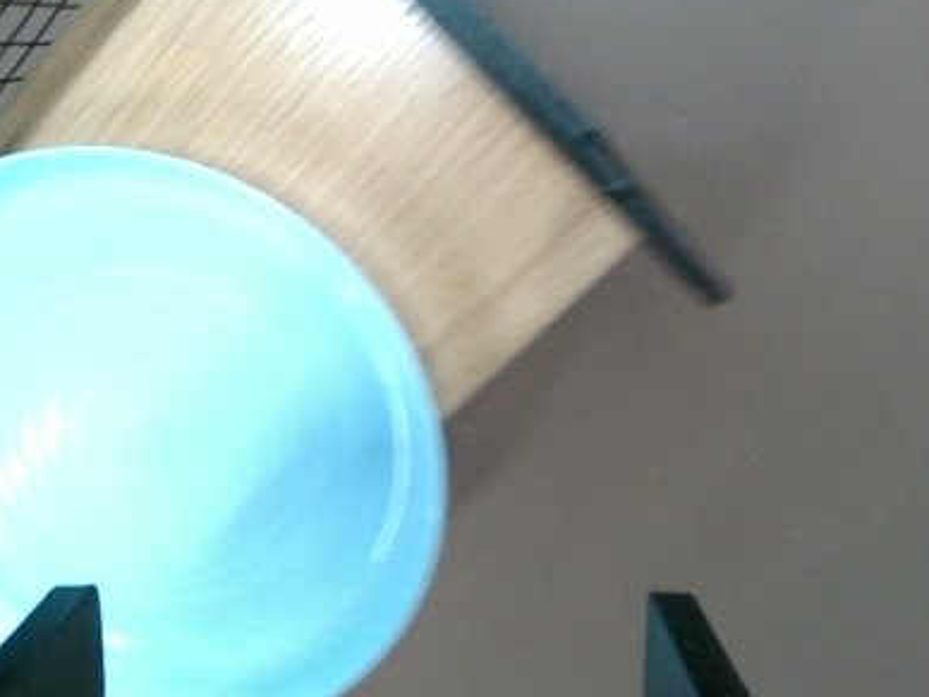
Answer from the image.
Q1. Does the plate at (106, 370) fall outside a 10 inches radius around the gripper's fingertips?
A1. nope

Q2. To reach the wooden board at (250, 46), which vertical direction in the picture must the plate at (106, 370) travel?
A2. up

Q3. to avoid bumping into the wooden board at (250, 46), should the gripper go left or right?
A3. right

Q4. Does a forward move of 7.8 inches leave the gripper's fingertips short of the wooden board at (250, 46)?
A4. nope

